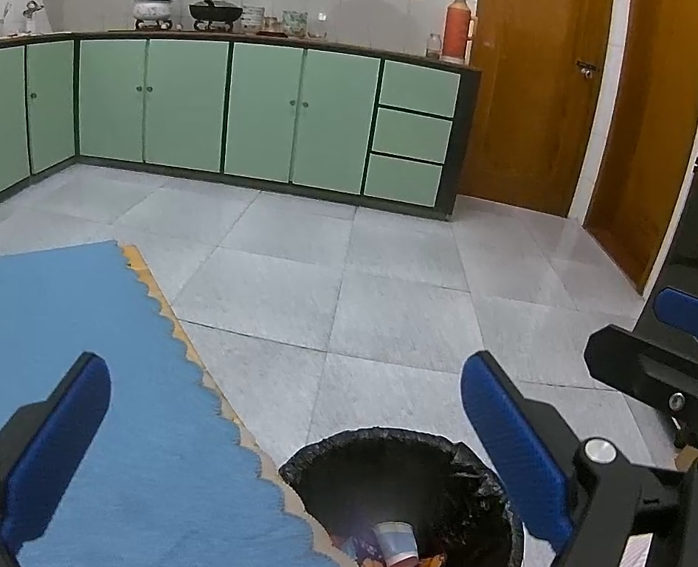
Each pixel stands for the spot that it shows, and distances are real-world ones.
Q: Tell me the distance between the spot at pixel [257, 217] and the spot at pixel [475, 62]. Roughly is fine. Tell me briefly.
A: About 1.6 meters, straight-line.
Q: Please tell me the depth of the spot at pixel [386, 188] as seen from the camera. Roughly is fine. Tell me briefly.
A: Roughly 2.2 meters from the viewpoint.
Q: Does the spot at pixel [674, 173] lie beyond 1 meter of the camera?
A: Yep
Q: Roughly how far is the spot at pixel [82, 11] from the spot at pixel [566, 75] in the actual scene? Roughly is fine. Tell me briefly.
A: My estimate is 3.2 meters.
